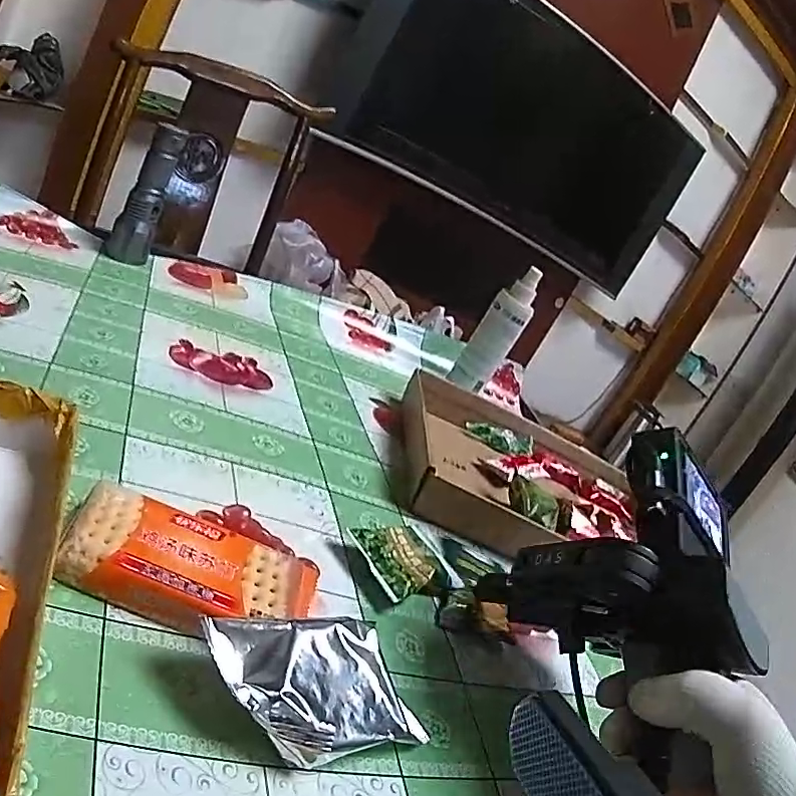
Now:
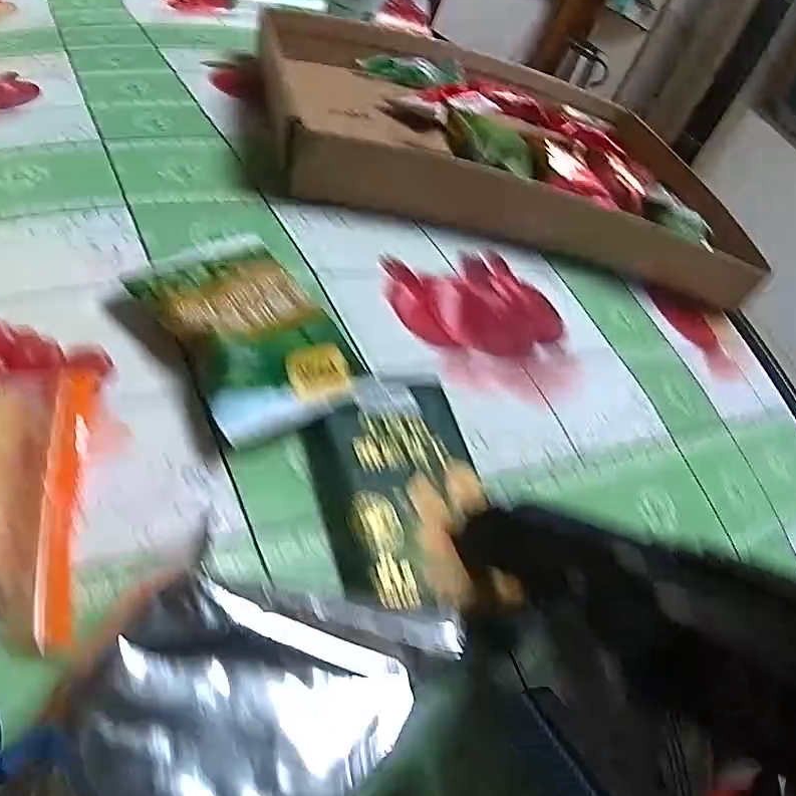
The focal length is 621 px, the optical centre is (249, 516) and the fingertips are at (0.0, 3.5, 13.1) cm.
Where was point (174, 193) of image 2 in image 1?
[352, 490]
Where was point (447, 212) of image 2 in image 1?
[499, 544]
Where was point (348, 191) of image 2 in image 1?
[446, 519]
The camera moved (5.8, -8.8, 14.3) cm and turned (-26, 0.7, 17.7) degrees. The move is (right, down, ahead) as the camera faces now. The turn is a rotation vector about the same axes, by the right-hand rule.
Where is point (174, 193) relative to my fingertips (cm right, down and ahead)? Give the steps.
In image 1: (352, 490)
Lens distortion: too large to triangulate
Estimated depth: about 22.5 cm
Right of the camera: about -3.0 cm
Down from the camera: about -13.1 cm
From the fingertips = (right, down, depth) - fingertips = (-3.0, -13.1, 22.5) - (0.0, 3.5, 13.1) = (-3.0, -16.6, 9.4) cm
Is that point where the fingertips would close? no
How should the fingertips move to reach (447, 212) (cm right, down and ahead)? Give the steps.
In image 1: (499, 544)
Lens distortion: too large to triangulate
Estimated depth: about 24.3 cm
Right of the camera: about 8.8 cm
Down from the camera: about -13.6 cm
From the fingertips = (right, down, depth) - fingertips = (8.8, -13.6, 24.3) - (0.0, 3.5, 13.1) = (8.8, -17.1, 11.2) cm
Is that point where the fingertips would close? no
